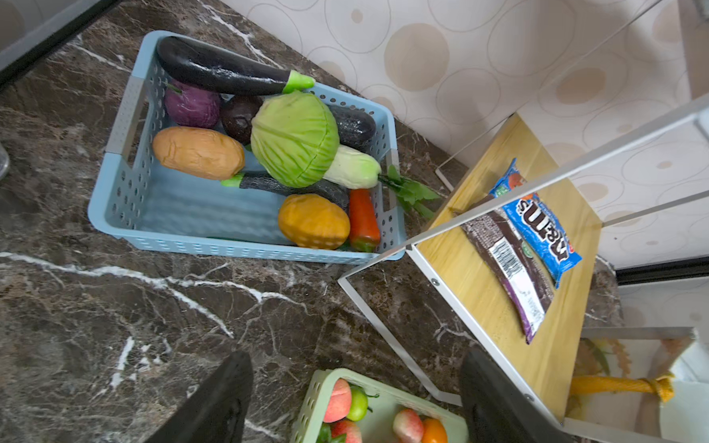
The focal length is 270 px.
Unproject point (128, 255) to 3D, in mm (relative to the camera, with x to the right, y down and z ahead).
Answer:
(-233, 32, 276)

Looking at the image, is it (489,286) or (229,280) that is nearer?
(489,286)

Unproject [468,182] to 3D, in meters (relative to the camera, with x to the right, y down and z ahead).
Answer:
(0.121, -0.039, 0.284)

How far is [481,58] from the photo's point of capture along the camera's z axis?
0.409m

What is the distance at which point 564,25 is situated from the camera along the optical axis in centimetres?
34.8

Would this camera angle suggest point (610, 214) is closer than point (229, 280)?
No

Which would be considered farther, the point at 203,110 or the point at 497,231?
the point at 203,110

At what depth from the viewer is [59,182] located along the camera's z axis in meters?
0.269

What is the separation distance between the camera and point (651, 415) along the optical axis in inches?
10.61

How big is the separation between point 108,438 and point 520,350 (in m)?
0.367

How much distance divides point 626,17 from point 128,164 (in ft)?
1.922

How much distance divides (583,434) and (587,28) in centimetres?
43.2

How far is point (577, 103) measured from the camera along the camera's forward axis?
422 mm

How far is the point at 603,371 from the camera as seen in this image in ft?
1.144

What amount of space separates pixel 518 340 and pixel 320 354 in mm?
212

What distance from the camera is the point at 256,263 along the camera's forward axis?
1.067 ft

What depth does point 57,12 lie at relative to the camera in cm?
34.9
